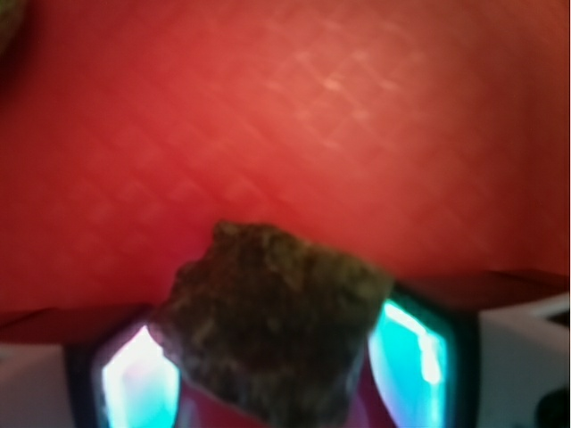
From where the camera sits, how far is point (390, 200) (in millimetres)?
61

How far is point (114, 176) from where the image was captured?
0.203ft

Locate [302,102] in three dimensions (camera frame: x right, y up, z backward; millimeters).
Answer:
(7, 24, -61)

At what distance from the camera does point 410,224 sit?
0.201 feet

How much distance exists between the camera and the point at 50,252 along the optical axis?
6.4 centimetres

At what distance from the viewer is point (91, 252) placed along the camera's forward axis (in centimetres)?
6.4

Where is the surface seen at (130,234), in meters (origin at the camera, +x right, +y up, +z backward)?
(-0.031, -0.004, -0.064)

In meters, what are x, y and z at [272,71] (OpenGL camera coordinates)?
(0.000, 0.030, -0.060)

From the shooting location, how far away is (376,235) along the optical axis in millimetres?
62

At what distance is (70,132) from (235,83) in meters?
0.038

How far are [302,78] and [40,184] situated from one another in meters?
0.062

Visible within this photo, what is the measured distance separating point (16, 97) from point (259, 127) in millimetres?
57

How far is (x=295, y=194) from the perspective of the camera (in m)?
0.062

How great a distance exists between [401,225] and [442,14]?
0.045 meters

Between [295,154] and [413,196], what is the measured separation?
1.03 inches

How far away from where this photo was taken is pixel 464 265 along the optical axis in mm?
62

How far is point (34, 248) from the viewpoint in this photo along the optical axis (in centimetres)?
6.4

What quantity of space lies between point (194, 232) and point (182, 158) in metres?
0.016
